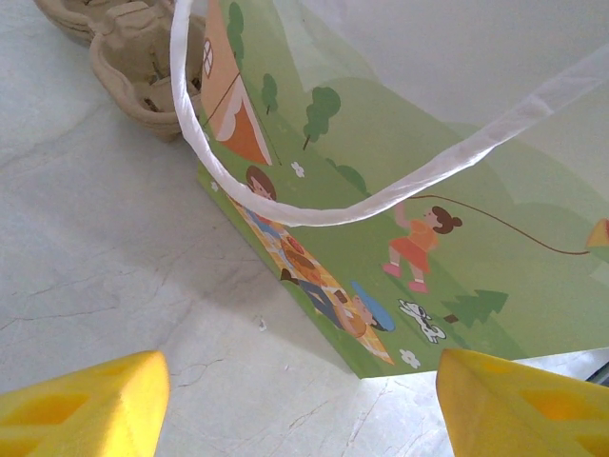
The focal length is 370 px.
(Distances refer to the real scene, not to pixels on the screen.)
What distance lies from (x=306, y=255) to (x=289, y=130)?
0.291ft

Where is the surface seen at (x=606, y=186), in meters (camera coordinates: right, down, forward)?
(0.073, -0.010, 0.088)

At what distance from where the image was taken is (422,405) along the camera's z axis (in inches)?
11.19

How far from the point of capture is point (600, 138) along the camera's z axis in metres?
0.09

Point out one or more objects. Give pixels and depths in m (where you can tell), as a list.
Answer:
- cardboard carrier (142, 67): 0.314 m
- printed bag (400, 191)

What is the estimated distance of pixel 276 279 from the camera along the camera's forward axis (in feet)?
0.97

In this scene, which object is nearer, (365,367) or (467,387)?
(467,387)

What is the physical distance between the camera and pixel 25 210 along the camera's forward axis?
272mm

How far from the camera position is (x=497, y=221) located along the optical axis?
0.374 feet

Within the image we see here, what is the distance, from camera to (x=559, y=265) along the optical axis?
4.21 inches

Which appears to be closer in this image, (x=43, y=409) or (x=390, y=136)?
(x=43, y=409)

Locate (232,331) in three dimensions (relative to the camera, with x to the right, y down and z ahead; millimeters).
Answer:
(-49, 75, 273)

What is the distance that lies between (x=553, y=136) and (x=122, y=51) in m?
0.31

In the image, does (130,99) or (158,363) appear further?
(130,99)

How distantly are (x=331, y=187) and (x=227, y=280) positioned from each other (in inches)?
6.25

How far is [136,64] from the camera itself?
309mm

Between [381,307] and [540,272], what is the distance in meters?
0.09

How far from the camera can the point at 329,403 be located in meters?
0.27
